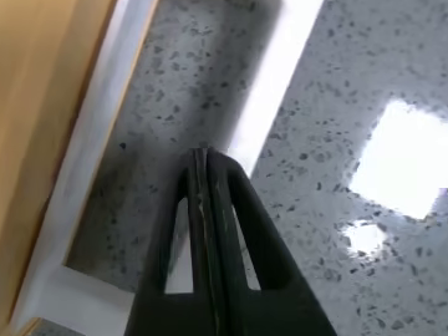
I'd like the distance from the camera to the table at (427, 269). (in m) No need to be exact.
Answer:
The camera is 0.18 m from the table at (427, 269).
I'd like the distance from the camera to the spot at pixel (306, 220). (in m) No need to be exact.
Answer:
The camera is 0.18 m from the spot at pixel (306, 220).
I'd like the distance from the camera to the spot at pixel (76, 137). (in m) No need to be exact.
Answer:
The camera is 0.11 m from the spot at pixel (76, 137).
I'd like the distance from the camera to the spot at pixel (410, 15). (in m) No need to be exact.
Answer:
The camera is 0.17 m from the spot at pixel (410, 15).
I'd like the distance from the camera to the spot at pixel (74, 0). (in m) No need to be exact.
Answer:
The camera is 0.09 m from the spot at pixel (74, 0).
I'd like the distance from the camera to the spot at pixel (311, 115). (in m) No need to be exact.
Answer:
The camera is 0.17 m from the spot at pixel (311, 115).
